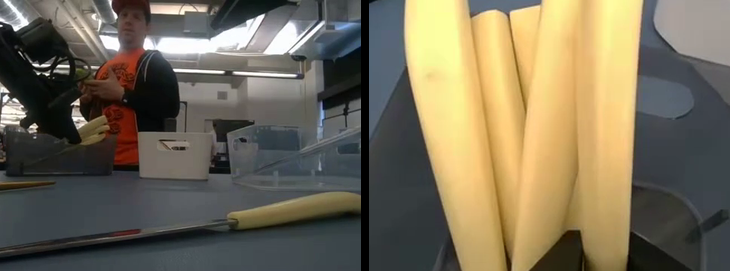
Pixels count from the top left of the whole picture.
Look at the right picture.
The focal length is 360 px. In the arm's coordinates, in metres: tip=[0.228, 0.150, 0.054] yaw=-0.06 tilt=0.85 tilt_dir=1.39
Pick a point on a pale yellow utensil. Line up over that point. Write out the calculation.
Pale yellow utensil: at (607, 145)
Going straight down, the gripper lands at: (596, 245)
Offset right in the picture: about -0.006 m (as if seen from straight overhead; perspective puts the point's pixel right of the landing spot)
Offset up in the picture: about 0.009 m
Picture right, in the arm's axes = (cos(yaw), sin(yaw)) = (cos(-0.06), sin(-0.06)) = (0.998, -0.060)
Picture up, in the arm's axes = (-sin(yaw), cos(yaw)) = (0.060, 0.998)
Move = offset right * picture right + offset up * picture up = -0.006 * (0.998, -0.060) + 0.009 * (0.060, 0.998) = (-0.005, 0.009) m
Target = tip + move = (0.228, 0.150) + (-0.005, 0.009) = (0.223, 0.159) m
Length of the move = sqrt((-0.005)^2 + 0.009^2) = 0.010 m
Lined up before moving (within 0.02 m)? 0.010 < 0.02, so yes
